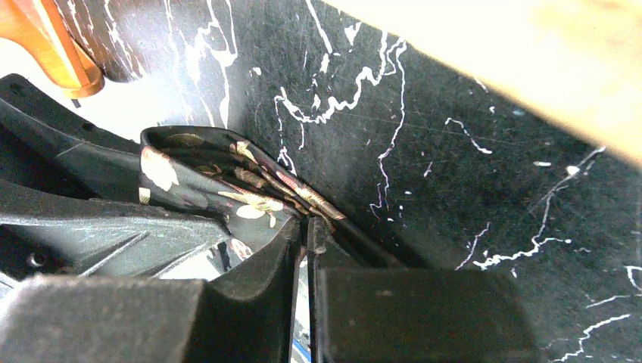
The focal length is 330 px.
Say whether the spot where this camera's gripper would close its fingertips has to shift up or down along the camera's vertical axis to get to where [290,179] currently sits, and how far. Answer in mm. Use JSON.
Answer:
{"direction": "up", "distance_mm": 20}

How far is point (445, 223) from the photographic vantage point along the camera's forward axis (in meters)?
0.099

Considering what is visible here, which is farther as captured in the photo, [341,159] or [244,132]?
[244,132]

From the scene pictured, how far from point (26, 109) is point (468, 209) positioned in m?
0.196

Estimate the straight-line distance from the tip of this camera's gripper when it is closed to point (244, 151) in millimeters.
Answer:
48

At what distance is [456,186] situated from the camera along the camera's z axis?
0.293 feet

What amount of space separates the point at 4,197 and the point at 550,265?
0.610ft

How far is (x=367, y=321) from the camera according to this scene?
0.031m

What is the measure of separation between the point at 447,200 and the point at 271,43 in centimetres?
7.8

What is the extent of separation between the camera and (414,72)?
81mm

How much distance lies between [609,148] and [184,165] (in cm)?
14.0

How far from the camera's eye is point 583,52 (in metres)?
0.056

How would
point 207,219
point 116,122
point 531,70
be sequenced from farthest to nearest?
point 116,122 → point 207,219 → point 531,70

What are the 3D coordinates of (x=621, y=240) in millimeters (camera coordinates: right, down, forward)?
(62, 12, 67)

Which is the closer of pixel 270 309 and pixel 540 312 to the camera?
pixel 270 309

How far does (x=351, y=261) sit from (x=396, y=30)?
61 millimetres

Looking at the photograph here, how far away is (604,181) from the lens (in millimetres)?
64

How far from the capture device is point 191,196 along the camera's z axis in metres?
0.149

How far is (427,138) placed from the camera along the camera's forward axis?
8.8 centimetres

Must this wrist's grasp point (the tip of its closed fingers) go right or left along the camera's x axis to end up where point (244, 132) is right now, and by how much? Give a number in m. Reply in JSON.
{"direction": "left", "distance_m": 0.030}

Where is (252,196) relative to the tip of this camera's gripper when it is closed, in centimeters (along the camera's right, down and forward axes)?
(-2.3, -1.3, -0.5)

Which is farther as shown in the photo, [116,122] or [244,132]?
[116,122]

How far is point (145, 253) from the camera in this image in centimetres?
15.5

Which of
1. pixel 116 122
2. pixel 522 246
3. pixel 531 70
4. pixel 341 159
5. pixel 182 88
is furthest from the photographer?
pixel 116 122

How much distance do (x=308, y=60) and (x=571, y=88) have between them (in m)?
0.071

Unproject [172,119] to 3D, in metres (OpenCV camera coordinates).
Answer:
(-0.106, -0.046, 0.233)

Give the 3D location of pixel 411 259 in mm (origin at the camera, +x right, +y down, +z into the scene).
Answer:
(33, 28, 120)
